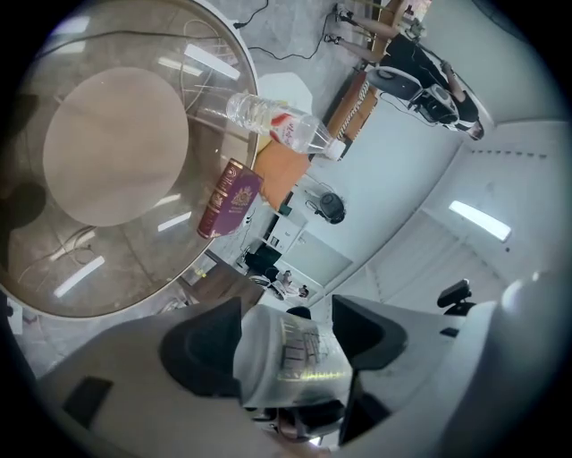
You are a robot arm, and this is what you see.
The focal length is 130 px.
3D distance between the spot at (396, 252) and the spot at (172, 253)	3.69 m
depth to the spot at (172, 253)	0.37 m
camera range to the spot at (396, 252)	2.60 m
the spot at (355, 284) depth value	3.28 m
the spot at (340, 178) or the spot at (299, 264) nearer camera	the spot at (340, 178)
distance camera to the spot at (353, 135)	2.21 m
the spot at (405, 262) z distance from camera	2.20 m
